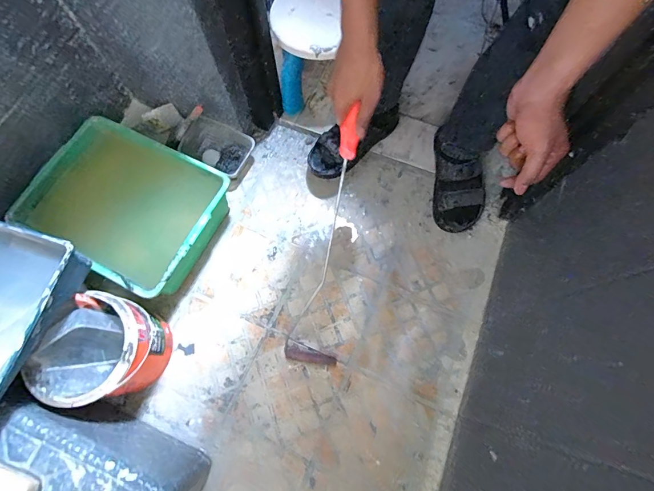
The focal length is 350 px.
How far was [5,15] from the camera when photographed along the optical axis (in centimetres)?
63.5

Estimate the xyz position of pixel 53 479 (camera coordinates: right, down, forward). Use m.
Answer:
(-0.408, 0.348, 0.514)

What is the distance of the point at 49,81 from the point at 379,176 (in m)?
0.774

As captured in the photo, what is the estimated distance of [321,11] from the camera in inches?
30.90

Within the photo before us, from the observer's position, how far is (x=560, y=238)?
590mm

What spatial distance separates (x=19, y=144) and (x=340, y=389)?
2.821 feet

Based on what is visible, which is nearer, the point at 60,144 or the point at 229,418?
the point at 229,418

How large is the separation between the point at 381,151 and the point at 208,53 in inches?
18.04

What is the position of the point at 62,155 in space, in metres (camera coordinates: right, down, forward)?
(-0.604, -0.206, 0.787)

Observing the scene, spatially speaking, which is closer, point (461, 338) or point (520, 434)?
point (520, 434)

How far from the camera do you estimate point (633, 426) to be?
0.320 m

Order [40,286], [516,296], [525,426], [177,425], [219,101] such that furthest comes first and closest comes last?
[219,101] → [177,425] → [516,296] → [40,286] → [525,426]

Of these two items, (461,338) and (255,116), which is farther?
(255,116)

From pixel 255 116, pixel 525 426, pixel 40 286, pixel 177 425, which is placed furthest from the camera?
pixel 255 116

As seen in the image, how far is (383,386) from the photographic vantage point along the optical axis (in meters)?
0.744

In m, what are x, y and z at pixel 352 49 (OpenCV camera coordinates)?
(0.034, -0.266, 0.469)

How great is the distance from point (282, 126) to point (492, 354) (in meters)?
0.747

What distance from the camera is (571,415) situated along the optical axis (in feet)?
1.311

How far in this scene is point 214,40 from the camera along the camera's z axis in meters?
0.646

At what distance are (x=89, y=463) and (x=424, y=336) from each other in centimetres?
64.3

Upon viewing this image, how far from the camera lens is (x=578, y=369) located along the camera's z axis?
1.381ft

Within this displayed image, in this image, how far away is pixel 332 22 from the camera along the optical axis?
0.778 m

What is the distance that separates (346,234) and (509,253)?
37.1 cm
